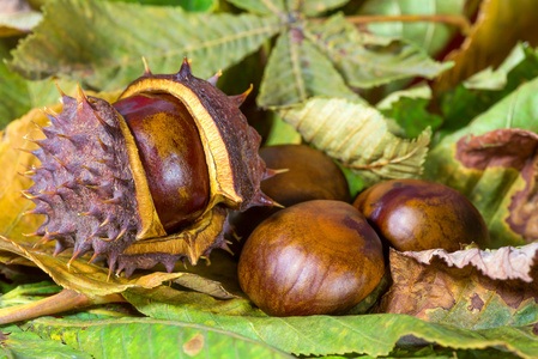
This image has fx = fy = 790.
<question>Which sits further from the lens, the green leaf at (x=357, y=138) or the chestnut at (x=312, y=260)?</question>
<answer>green leaf</answer>
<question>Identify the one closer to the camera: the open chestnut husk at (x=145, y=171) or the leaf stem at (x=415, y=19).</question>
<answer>open chestnut husk</answer>
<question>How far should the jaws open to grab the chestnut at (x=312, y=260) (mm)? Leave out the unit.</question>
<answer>33</answer>
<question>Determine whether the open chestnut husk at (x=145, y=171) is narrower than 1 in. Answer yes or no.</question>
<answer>No.</answer>
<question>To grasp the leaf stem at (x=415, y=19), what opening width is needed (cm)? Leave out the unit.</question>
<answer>0.3</answer>
